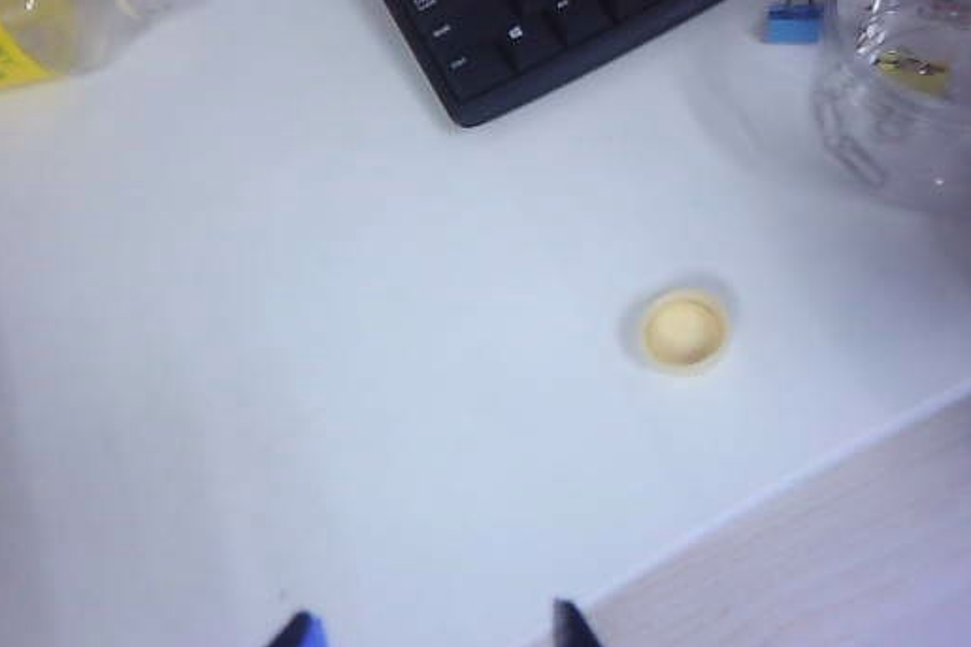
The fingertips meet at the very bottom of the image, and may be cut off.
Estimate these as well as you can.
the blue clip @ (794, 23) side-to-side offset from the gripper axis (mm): 121 right
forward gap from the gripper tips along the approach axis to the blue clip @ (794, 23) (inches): 12.2
